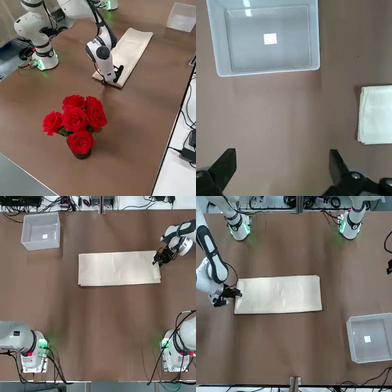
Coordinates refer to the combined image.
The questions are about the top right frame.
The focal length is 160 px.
Estimate the real-world distance between the box located at (263, 38) and the tablecloth located at (389, 114). [cm]
Answer: 56.8 cm
does the box located at (263, 38) sit further than 90 cm away from the lens
Write 1 for yes and 0 for no.
Answer: 0
Please estimate how far pixel (244, 19) lies from pixel (328, 64). [cm]
Answer: 34.3 cm
From the camera, how far is the tablecloth located at (389, 114) (cm)?
Answer: 62.7 cm
what depth is pixel (359, 88) at
[cm]
Answer: 61.5 cm
For this image, determine the depth of pixel (328, 64). [cm]
Answer: 59.6 cm
